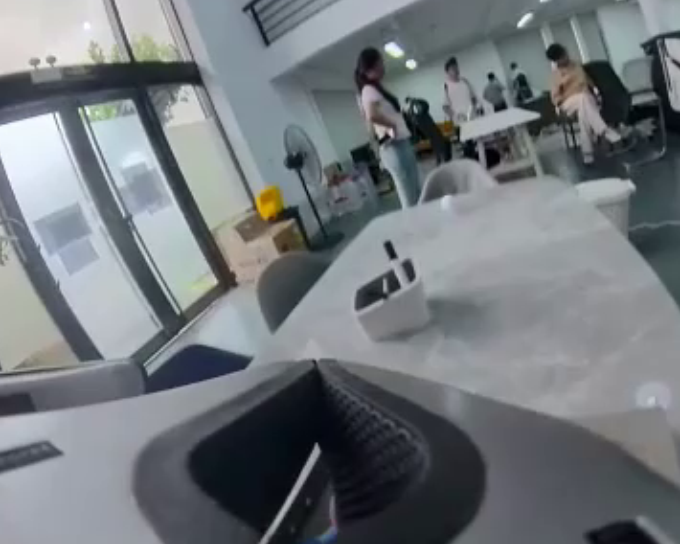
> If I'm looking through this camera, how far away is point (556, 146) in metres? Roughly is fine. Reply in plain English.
About 3.4 m from the camera.
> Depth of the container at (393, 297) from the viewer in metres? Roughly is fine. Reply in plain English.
Somewhere near 0.4 m.
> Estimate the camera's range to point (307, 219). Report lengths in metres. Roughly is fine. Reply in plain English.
3.9 m or so.
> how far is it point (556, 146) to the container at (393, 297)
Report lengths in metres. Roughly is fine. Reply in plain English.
It comes to 4.6 m.
